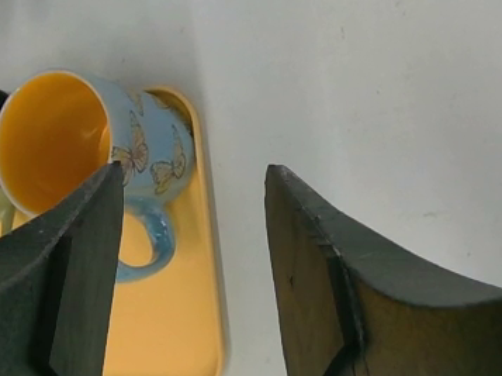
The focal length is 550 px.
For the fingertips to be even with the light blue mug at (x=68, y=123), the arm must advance six inches.
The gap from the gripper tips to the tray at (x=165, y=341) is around eleven inches.
